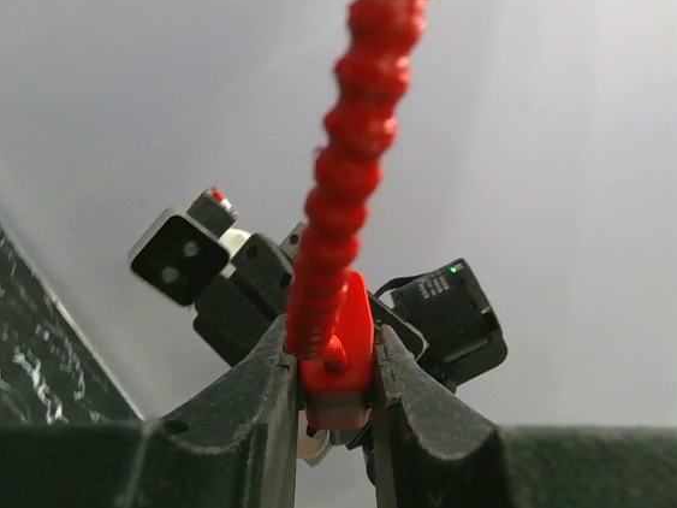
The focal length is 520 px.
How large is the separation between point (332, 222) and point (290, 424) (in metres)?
0.054

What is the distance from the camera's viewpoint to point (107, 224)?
2.270ft

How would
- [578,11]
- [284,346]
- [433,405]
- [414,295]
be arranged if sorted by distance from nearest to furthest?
[433,405]
[284,346]
[414,295]
[578,11]

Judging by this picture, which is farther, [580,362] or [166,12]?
[580,362]

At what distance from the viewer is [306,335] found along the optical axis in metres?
0.104

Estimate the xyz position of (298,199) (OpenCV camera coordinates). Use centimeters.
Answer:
(-5.0, -6.9, 66.8)

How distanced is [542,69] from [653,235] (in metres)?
0.253

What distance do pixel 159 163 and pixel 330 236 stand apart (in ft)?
2.118

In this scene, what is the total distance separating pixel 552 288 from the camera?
67.2 centimetres

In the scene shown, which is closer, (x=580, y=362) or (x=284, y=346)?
(x=284, y=346)

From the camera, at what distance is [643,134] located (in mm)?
615

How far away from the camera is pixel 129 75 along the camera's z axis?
655 millimetres

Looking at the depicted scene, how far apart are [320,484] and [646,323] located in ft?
1.673

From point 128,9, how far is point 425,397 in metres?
0.695

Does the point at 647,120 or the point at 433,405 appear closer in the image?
the point at 433,405

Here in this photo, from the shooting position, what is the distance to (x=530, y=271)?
667 mm

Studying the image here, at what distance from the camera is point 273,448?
0.087 meters

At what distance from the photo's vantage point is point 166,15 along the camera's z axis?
64.0 centimetres

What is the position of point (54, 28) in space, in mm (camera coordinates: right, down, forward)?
(-351, -279, 651)

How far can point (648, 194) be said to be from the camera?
633 millimetres

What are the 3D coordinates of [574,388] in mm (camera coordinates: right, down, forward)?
(328, 187, 710)

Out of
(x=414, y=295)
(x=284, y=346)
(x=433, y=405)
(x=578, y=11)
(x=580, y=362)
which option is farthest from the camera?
(x=580, y=362)

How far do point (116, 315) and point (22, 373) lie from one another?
0.173 m
